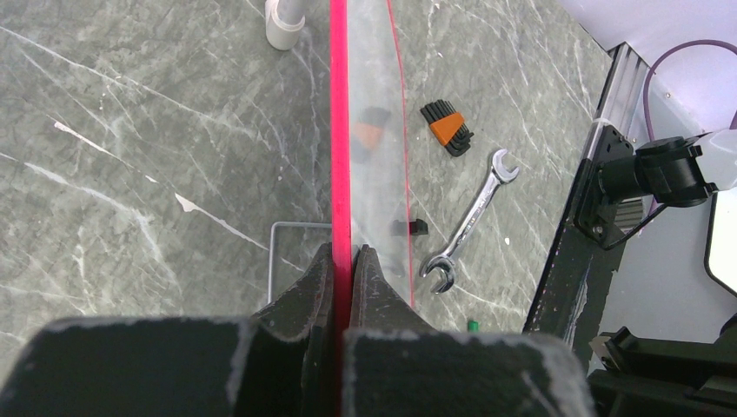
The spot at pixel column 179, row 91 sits 360 millimetres from the camera.
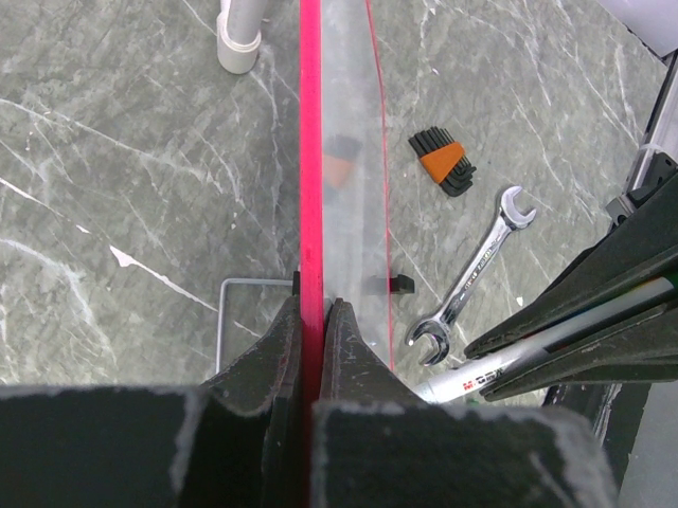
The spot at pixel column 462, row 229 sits 476 millimetres from the camera.
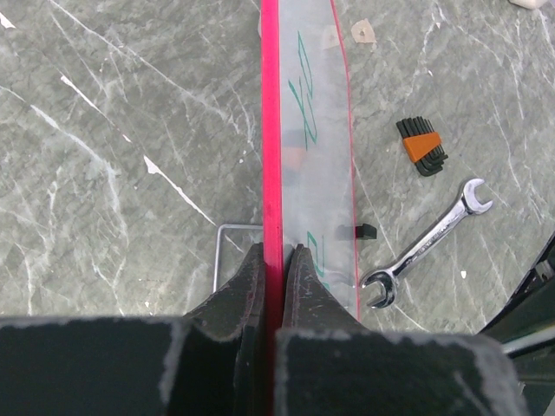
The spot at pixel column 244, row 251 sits 399 millimetres from the camera.
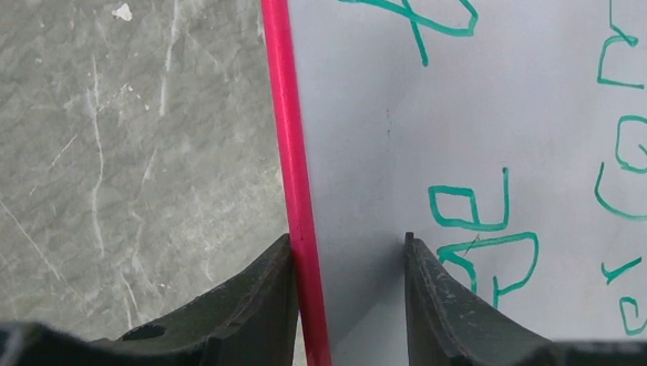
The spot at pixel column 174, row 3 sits 324 millimetres from the camera.
